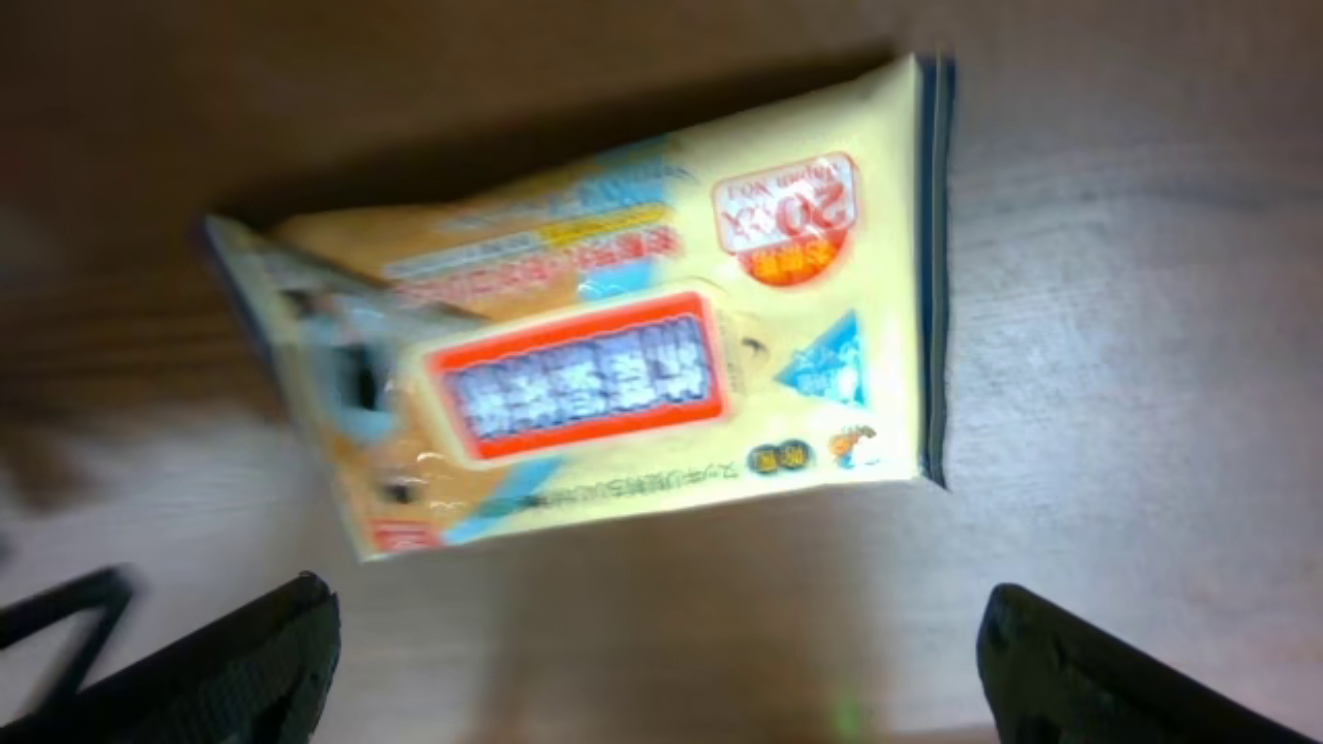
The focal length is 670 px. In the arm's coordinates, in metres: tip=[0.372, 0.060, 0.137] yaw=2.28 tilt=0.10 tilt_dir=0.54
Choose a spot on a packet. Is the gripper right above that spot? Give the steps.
Packet: at (623, 339)
Where the gripper would land: (664, 299)
Error right in the image ≈ -0.011 m
Error up in the image ≈ -0.013 m
Image right, in the arm's axes = (cos(yaw), sin(yaw)) = (cos(2.28), sin(2.28)) = (-0.651, 0.759)
Image up, in the arm's axes = (-sin(yaw), cos(yaw)) = (-0.759, -0.651)
Move = error right · image right + error up · image up = -0.011 · (-0.651, 0.759) + (-0.013) · (-0.759, -0.651) = (0.017, 0.000) m
Goal = tip + move = (0.372, 0.060) + (0.017, 0.000) = (0.389, 0.060) m
Distance to move = √(0.017² + 0.000²) = 0.017 m
Lined up (within 0.02 m)? 0.017 < 0.02, so yes
